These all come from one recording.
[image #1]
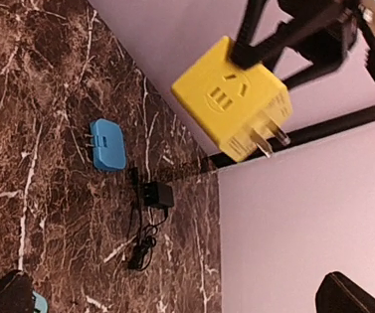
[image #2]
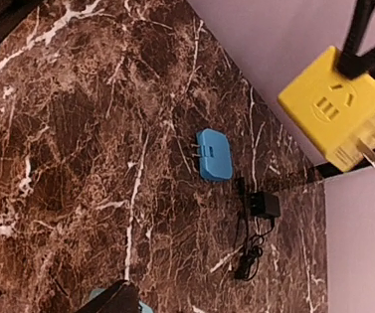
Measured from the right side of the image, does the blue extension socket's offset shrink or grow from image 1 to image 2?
Shrink
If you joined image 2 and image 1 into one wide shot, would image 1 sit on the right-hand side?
Yes
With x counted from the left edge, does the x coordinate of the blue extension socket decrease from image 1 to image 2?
No
